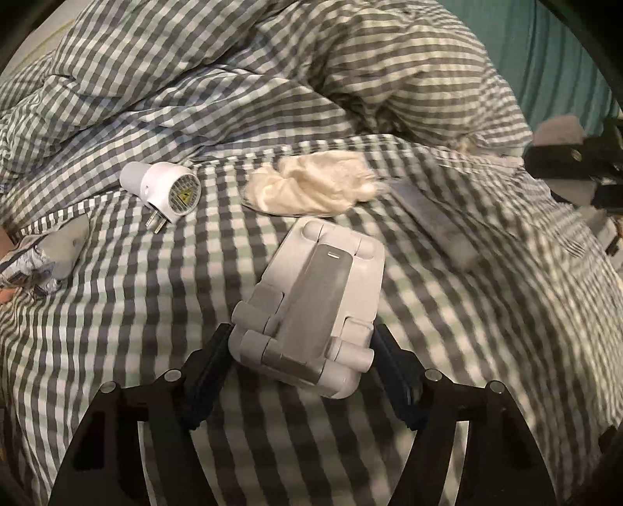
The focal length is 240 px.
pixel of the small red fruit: No small red fruit in this image.
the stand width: 6.0 centimeters.
